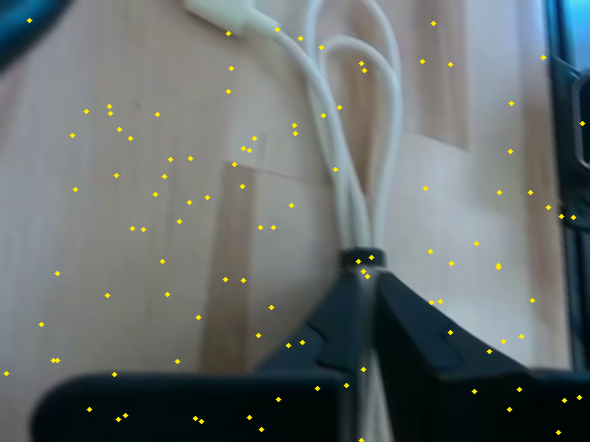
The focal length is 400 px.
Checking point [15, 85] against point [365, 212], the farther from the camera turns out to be point [365, 212].
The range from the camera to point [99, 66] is 8.8 cm.
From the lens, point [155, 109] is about 9.1 cm away.
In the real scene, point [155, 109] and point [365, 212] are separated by 5.8 cm, point to point.
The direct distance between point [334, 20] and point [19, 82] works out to 8.1 cm.
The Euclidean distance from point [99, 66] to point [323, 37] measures 6.0 cm.
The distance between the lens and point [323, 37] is 11.4 cm.
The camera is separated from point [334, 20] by 11.7 cm.
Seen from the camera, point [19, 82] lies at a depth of 8.2 cm.
